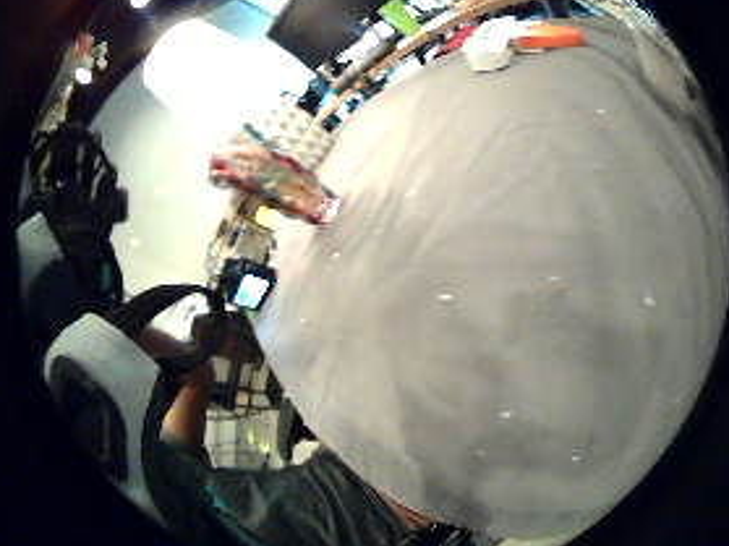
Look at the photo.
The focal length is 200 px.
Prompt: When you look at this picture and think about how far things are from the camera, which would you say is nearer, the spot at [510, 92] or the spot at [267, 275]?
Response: The spot at [510, 92].

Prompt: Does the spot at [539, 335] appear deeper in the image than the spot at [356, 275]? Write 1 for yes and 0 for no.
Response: 0

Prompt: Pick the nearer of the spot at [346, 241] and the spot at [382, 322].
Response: The spot at [382, 322].

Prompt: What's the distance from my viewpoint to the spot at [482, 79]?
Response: Roughly 21.6 centimeters.

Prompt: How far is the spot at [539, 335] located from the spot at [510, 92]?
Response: Roughly 32.1 centimeters.

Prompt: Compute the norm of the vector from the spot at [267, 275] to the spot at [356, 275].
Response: Roughly 37.1 centimeters.

